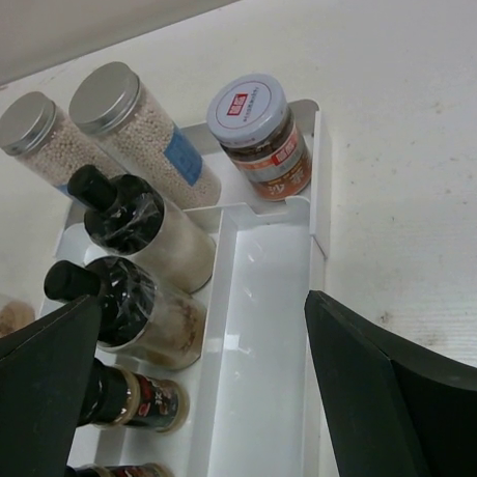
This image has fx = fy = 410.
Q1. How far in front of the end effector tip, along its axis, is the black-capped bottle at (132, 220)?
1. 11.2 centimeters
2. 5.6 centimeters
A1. 1

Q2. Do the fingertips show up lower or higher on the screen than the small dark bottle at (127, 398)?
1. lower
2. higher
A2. 2

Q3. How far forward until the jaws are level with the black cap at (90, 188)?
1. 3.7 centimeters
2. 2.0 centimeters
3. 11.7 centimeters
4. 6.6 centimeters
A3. 3

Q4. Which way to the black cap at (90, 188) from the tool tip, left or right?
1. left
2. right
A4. 1

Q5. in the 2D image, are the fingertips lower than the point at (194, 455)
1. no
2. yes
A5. 1

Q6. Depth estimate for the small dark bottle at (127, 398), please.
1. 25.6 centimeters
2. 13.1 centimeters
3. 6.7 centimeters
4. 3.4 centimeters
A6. 1

